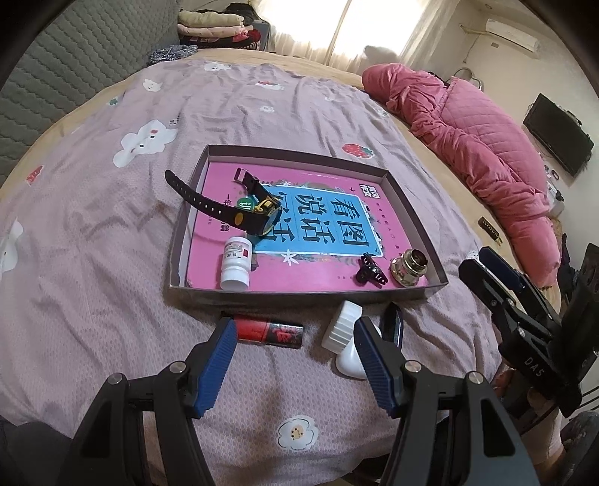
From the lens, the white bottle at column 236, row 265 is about 194mm away.
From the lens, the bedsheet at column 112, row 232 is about 206mm away.
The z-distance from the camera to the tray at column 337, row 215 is 300mm.
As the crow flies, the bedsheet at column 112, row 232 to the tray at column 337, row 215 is 288mm.
